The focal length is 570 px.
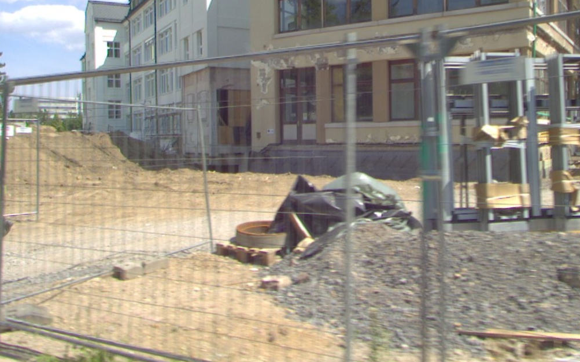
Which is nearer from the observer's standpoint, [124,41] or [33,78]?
[33,78]

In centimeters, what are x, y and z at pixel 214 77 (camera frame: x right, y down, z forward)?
(-519, -693, 3926)

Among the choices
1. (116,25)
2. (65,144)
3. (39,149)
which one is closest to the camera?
(39,149)

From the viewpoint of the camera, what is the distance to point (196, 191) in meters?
16.6

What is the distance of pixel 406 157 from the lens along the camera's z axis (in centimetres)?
2383

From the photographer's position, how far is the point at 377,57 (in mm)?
24202

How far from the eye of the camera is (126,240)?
915cm

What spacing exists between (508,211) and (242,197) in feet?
27.7

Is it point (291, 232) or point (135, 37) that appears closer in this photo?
point (291, 232)

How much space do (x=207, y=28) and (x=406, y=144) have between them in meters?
20.1

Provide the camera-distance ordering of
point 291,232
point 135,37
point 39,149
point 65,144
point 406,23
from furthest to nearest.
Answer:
point 135,37, point 65,144, point 39,149, point 406,23, point 291,232

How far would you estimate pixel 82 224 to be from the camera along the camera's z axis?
1124cm

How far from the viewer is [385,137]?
24337 millimetres

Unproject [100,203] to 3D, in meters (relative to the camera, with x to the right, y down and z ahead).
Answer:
(-4.51, 0.51, 13.85)

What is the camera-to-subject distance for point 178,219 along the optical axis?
37.6 ft

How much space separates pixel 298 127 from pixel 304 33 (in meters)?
4.29

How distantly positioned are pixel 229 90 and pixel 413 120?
1912 cm

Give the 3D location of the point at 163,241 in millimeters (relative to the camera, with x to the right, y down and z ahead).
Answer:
(-1954, 898, 8983)

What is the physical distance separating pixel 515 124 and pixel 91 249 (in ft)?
20.4

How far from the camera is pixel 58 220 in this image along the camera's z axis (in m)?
11.6

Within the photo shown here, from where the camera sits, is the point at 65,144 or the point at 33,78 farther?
the point at 65,144

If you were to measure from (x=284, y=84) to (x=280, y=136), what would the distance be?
12.0 feet

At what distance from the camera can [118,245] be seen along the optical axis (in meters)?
8.78
